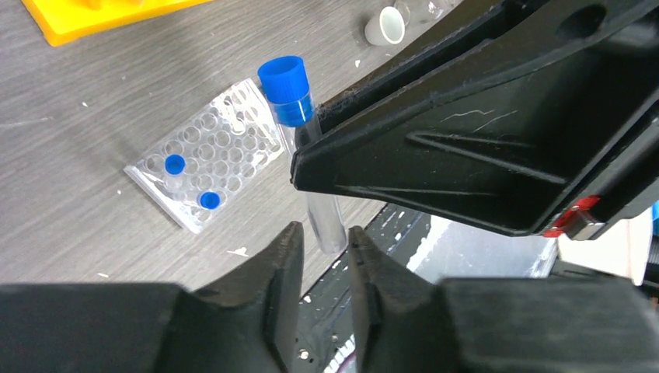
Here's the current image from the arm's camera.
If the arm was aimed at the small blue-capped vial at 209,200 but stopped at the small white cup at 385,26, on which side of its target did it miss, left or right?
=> Right.
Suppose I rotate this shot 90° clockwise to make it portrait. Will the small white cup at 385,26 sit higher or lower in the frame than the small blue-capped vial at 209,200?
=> Lower.
